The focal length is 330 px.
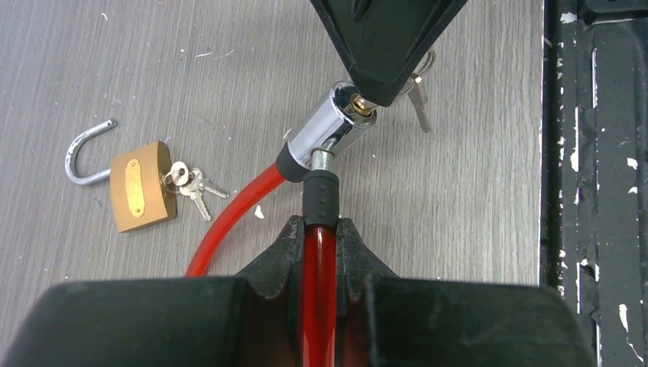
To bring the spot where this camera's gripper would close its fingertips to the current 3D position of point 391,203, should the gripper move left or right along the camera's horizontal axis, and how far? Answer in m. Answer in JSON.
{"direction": "right", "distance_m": 0.049}

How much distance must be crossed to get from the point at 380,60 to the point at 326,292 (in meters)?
0.083

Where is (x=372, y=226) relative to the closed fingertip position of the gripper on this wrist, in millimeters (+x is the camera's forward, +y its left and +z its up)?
(79, -36, -11)

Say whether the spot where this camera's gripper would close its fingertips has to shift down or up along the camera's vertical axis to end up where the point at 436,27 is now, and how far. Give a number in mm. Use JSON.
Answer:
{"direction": "up", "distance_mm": 63}

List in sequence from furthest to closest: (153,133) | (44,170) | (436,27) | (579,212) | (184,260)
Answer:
(44,170)
(153,133)
(184,260)
(579,212)
(436,27)

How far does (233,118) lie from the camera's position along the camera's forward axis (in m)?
0.273

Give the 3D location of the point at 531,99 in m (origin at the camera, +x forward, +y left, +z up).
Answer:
(0.214, -0.136, 0.056)

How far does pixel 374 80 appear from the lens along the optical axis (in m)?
0.116

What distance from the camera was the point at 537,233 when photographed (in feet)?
0.660

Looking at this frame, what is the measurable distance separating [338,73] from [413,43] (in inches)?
6.25

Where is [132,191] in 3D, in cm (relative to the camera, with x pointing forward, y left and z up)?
(26.8, 15.6, -0.5)

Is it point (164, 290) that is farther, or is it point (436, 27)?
point (436, 27)

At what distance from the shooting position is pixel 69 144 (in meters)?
0.319

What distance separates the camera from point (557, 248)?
198 mm

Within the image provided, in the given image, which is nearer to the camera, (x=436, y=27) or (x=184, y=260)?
(x=436, y=27)

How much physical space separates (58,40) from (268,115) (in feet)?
0.886

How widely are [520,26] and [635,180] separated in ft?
0.394

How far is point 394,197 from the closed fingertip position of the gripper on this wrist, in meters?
0.094

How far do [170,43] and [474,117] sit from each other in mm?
272

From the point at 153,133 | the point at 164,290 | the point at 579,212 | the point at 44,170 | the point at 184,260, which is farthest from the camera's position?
the point at 44,170

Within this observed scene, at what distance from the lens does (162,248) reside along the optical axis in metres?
0.271

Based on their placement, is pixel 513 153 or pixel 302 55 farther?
pixel 302 55

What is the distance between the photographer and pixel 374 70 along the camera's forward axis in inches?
4.42

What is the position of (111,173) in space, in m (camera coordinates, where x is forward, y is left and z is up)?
(0.279, 0.180, 0.010)

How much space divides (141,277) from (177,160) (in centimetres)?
10.2

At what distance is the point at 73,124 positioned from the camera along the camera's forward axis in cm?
32.1

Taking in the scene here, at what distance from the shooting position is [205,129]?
0.914ft
